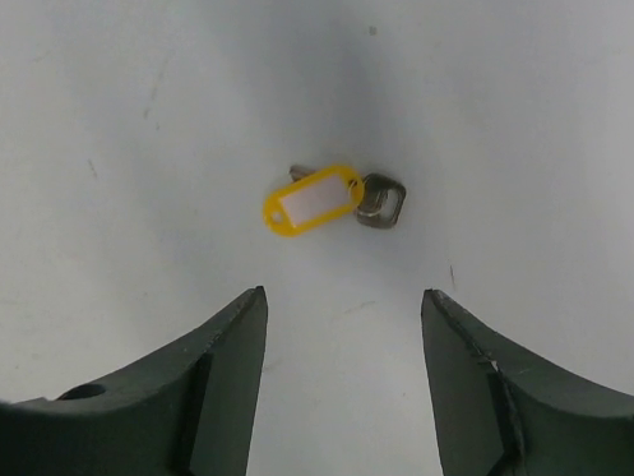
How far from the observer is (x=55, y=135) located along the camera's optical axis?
0.832 ft

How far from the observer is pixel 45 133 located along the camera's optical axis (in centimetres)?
25.4

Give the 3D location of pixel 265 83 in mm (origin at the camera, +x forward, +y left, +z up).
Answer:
(228, 23, 70)

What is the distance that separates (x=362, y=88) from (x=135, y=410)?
0.18 meters

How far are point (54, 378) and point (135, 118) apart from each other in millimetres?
155

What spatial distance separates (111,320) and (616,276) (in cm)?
25.2

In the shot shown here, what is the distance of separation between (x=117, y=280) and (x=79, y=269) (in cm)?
2.2

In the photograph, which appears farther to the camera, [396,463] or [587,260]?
[396,463]

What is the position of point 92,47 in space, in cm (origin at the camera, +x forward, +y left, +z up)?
(24.0, 10.5, 8.9)

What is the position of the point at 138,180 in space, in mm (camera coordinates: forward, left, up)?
(250, 87, 28)

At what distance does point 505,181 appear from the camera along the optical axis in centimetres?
21.7

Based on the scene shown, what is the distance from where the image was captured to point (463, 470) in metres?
0.09

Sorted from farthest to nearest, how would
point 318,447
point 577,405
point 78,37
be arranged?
point 318,447, point 78,37, point 577,405

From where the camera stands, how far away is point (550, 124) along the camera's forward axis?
208mm

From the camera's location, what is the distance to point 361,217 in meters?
0.23

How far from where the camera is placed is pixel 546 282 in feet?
0.73

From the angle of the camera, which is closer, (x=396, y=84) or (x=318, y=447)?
(x=396, y=84)

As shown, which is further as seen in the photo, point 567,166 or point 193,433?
point 567,166

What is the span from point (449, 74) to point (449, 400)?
0.15 metres

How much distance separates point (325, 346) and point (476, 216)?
0.10 m

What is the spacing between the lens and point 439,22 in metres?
0.21

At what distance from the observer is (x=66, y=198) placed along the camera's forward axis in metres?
0.26

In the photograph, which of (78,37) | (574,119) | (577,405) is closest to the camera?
(577,405)
